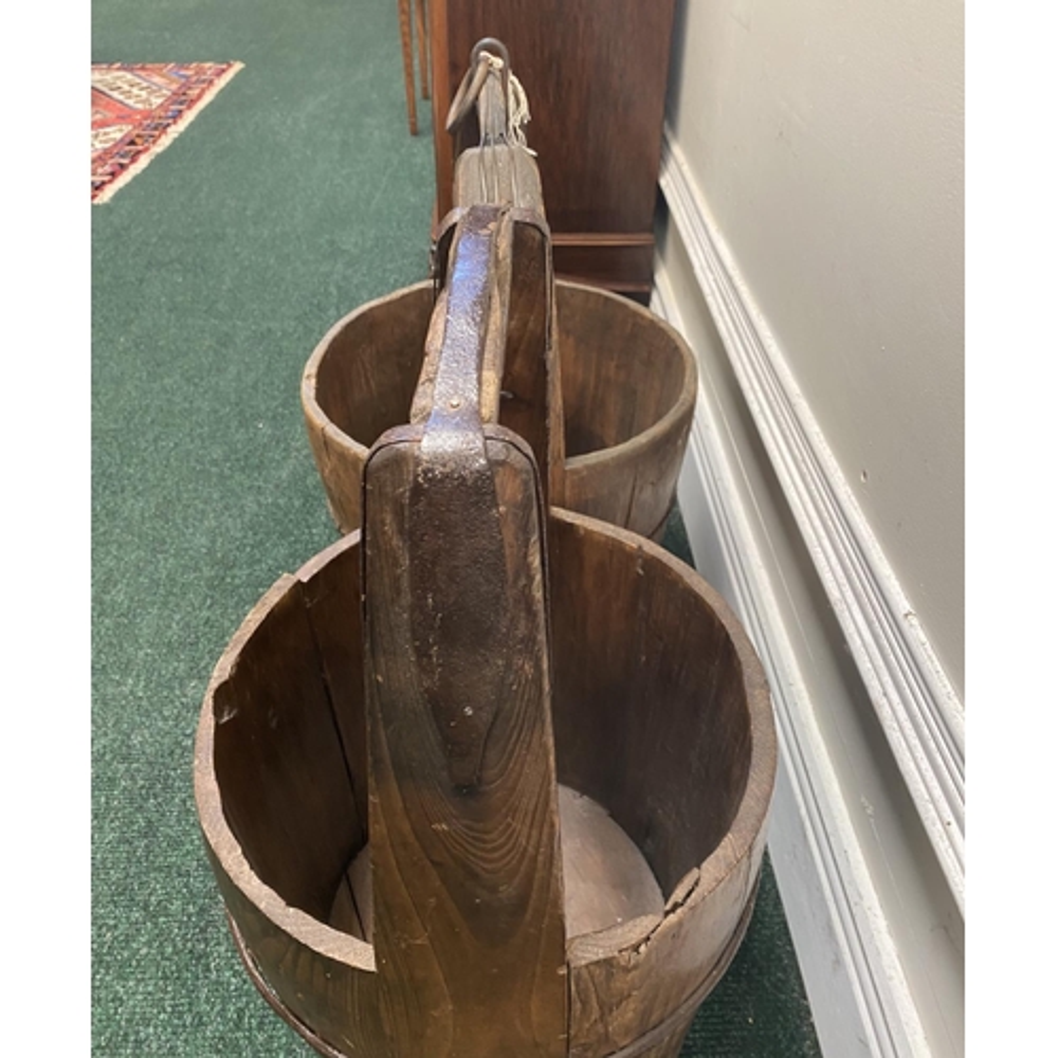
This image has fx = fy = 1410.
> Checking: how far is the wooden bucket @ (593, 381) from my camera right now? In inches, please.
It's about 45.2 inches away.
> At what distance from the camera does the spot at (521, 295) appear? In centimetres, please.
Maybe 80.5 centimetres.
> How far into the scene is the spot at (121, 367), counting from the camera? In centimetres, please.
Depth: 149.5 centimetres.
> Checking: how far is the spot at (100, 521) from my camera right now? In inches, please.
Somewhere near 50.8 inches.
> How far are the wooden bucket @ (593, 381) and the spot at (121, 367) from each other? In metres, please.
Straight line: 0.597 metres.
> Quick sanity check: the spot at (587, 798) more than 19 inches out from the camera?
Yep
